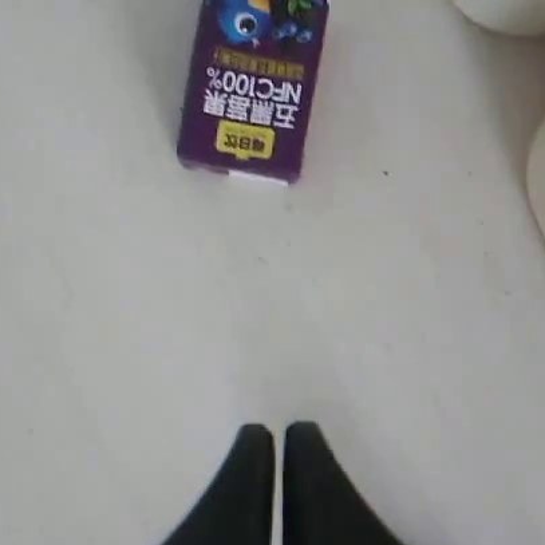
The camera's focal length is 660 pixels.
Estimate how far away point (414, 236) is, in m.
0.304
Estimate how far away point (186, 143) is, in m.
0.261
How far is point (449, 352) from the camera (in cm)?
30.7
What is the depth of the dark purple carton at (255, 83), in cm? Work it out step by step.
Physical span: about 4.9 cm
Endpoints: (189, 72), (314, 93)
Span in pixels = sqrt((314 - 189)^2 + (93 - 72)^2) = 127 px
Distance = focal length * physical span / span in pixels = 660 * 4.9 / 127 = 25.5 cm
